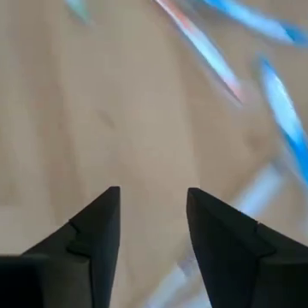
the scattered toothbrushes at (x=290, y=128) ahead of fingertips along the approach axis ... 12.6 cm
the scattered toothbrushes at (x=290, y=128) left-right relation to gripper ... right
